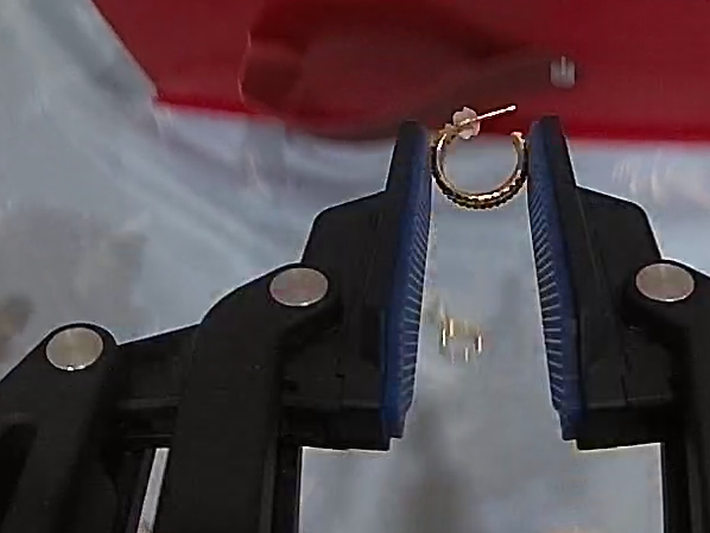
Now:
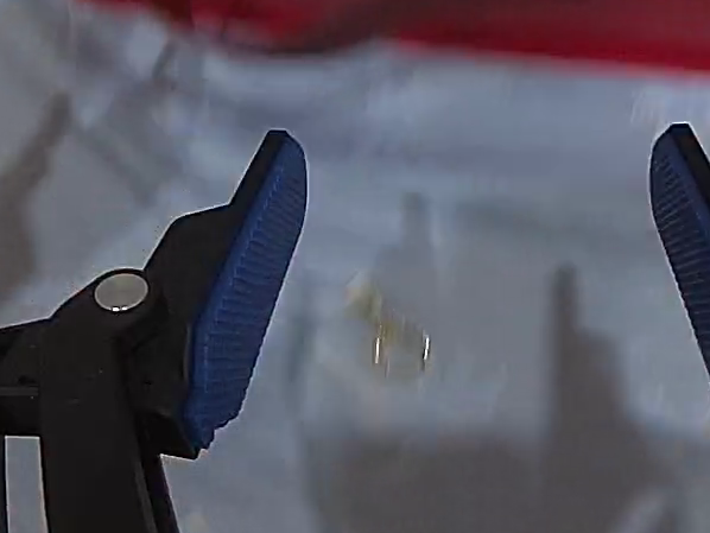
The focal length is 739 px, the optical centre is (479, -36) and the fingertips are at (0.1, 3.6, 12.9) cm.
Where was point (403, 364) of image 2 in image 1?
[463, 351]
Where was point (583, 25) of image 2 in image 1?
[577, 110]
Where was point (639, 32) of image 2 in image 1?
[617, 114]
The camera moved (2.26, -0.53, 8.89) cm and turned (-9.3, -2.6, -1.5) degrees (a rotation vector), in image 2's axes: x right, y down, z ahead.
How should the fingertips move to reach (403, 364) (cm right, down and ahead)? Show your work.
Same point in image 1: (463, 351)
Lens distortion: large, but it mostly cancels out here
Without the rotation = (463, 351) rotated by (9.3, 2.6, 1.5) degrees = (489, 209)
Disparity in y = 209 - 364 = -155 px
Pixels from centre = 209 - (-36) = 245 px
Depth = (focal length * move down - pixels from centre * move ahead) / disparity = (739 * (-0.53) - 245 * 8.89) / (-155) = (-391.67 - 2178.05) / (-155) = -2569.72 / (-155) = 16.6 cm
Right of the camera ~ -1.9 cm
Down from the camera ~ 10.1 cm
From the fingertips = (right, down, depth) - fingertips = (-1.9, 10.1, 16.6) - (0.1, 3.6, 12.9) = (-2.0, 6.5, 3.7) cm
Between the fingers? no
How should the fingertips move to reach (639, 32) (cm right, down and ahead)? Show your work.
Same point in image 1: (617, 114)
Lens distortion: too large to triangulate
Depth ~ 21.3 cm
Right of the camera = (x - centre x) * depth / focal length = (639 - 479) * 21.3 / 739 = 4.6 cm
Down from the camera = (y - centre y) * depth / focal length = (32 - (-36)) * 21.3 / 739 = 2.0 cm
From the fingertips = (right, down, depth) - fingertips = (4.6, 2.0, 21.3) - (0.1, 3.6, 12.9) = (4.5, -1.6, 8.4) cm
Between the fingers? no
